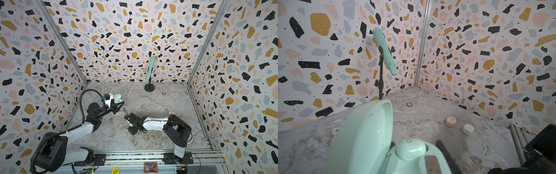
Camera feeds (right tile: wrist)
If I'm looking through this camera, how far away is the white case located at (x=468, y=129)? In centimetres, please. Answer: 46.5 centimeters
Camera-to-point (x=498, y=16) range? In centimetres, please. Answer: 54.6 centimeters
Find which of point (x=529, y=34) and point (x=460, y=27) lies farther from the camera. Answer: Point (x=460, y=27)
